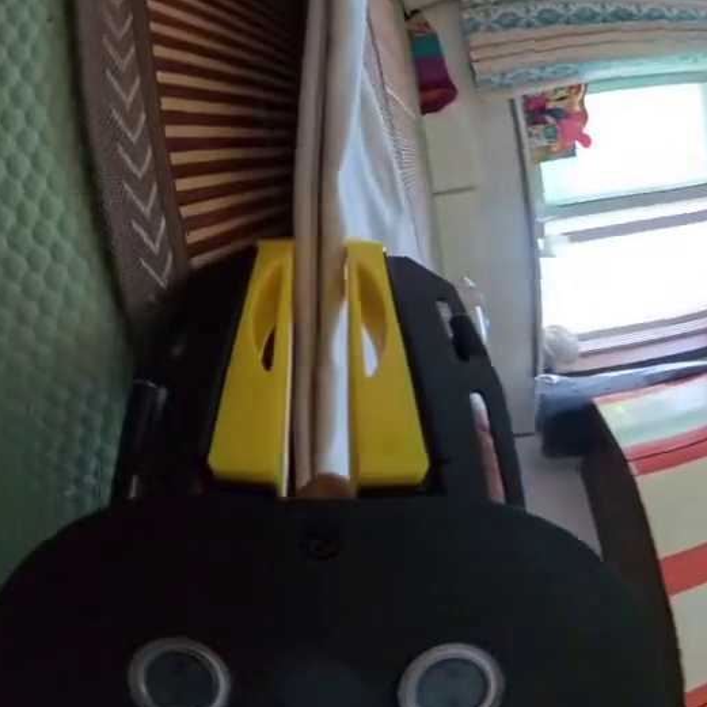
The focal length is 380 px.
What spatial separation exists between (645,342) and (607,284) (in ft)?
2.072

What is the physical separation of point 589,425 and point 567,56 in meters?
2.326

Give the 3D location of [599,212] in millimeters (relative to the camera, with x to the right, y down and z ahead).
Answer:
(1925, -955, 2480)

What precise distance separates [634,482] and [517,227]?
67.01 inches

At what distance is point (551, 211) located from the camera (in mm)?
2370

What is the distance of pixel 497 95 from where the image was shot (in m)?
1.940

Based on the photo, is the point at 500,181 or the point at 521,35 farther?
the point at 500,181

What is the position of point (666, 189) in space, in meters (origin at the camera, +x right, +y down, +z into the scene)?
(2.563, -1.093, 2.288)

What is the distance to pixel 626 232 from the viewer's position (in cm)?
251.4

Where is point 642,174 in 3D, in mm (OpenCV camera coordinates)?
(2317, -1208, 2287)

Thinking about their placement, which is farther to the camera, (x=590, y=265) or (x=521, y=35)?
(x=590, y=265)

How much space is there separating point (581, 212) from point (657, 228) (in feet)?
2.454

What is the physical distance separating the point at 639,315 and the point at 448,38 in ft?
8.844

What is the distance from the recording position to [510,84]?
6.184 ft

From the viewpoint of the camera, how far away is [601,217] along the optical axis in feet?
8.229

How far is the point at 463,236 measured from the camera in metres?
2.448

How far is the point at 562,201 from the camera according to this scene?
8.189 ft

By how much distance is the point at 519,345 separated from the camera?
2706mm

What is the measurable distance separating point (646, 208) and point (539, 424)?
1870 millimetres

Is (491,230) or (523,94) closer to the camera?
(523,94)

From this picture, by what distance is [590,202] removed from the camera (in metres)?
2.458
